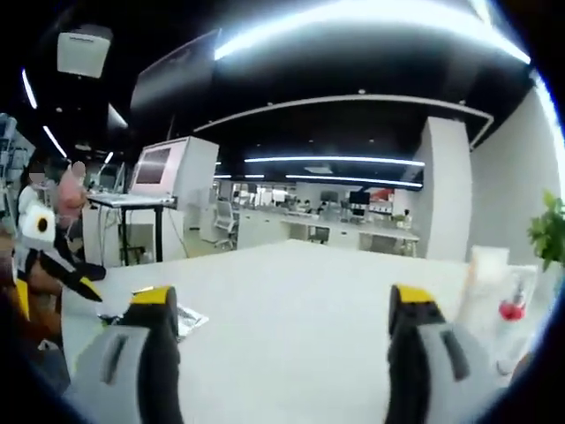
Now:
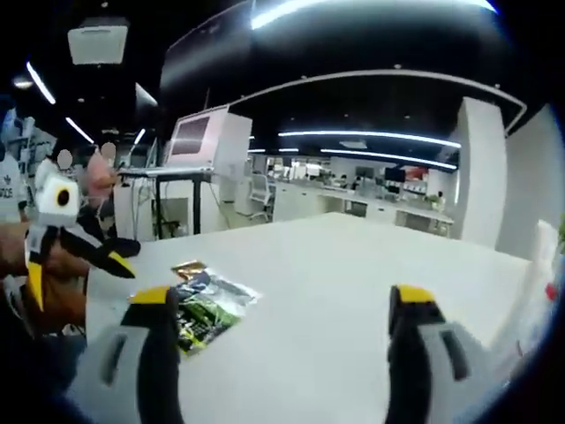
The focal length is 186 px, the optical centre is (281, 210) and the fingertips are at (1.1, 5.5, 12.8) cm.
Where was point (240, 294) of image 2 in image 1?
[187, 317]
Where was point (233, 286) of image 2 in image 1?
[182, 310]
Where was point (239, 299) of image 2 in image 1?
[186, 322]
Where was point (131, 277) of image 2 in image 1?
[98, 300]
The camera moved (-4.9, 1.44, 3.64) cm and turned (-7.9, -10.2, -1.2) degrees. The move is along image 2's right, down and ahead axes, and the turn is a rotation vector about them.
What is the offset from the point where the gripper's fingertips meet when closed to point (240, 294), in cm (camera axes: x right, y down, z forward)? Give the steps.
Match in image 1: (187, 317)
Lens distortion: too large to triangulate
Estimated depth ≈ 26.1 cm
Right of the camera ≈ -6.4 cm
Down from the camera ≈ 13.1 cm
From the fingertips = (right, down, depth) − fingertips = (-6.4, 13.1, 26.1) − (1.1, 5.5, 12.8) = (-7.5, 7.6, 13.3) cm
Between the fingers? no
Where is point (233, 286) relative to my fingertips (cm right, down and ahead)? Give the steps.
Match in image 1: (182, 310)
Lens distortion: too large to triangulate
Estimated depth ≈ 28.0 cm
Right of the camera ≈ -7.9 cm
Down from the camera ≈ 12.6 cm
From the fingertips = (right, down, depth) − fingertips = (-7.9, 12.6, 28.0) − (1.1, 5.5, 12.8) = (-9.0, 7.1, 15.2) cm
Between the fingers? no
